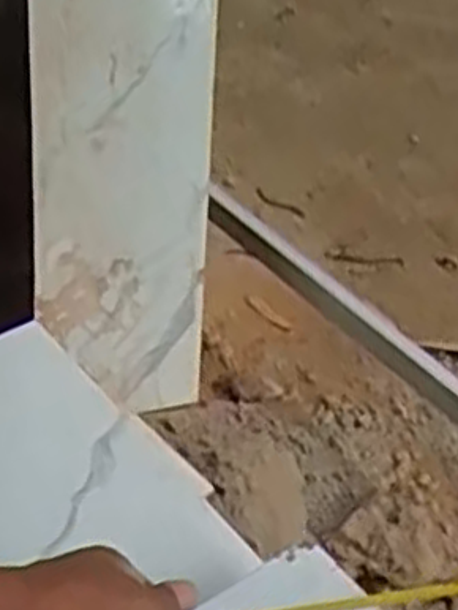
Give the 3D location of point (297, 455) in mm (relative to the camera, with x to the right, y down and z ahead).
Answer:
(57, 127, 888)

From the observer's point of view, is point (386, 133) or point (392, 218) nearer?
point (392, 218)

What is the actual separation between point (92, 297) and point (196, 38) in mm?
218

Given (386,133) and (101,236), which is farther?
(386,133)

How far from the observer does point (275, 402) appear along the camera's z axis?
987 millimetres

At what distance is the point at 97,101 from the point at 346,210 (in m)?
0.58

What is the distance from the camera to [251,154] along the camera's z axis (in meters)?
1.41

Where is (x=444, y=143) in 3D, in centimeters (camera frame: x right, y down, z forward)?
(30.2, -22.5, 154.5)

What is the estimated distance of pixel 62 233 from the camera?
0.83 m

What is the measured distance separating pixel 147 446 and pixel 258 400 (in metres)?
0.25

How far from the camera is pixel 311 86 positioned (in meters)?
1.64

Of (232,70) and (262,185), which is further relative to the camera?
(232,70)

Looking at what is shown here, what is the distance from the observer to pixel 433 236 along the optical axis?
1324 mm

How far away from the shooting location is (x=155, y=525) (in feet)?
2.27

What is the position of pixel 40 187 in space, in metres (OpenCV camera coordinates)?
(-0.143, -0.088, 0.811)

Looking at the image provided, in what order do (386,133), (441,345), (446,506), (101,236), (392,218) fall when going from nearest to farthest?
1. (101,236)
2. (446,506)
3. (441,345)
4. (392,218)
5. (386,133)

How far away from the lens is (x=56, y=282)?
0.84m

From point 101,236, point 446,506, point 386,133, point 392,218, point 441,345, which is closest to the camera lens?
point 101,236

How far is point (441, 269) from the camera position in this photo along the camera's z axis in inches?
49.51

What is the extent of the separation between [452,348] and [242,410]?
0.29 meters

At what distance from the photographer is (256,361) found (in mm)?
1065

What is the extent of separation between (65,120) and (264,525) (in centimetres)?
33.8

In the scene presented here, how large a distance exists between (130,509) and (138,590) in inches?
7.58
